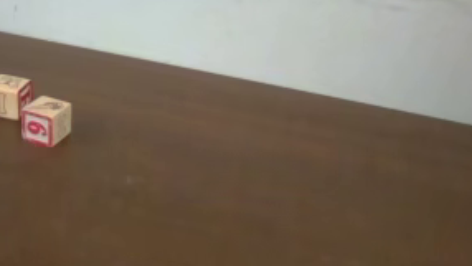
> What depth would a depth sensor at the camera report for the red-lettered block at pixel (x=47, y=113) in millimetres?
447 mm
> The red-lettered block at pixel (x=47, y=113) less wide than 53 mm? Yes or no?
yes
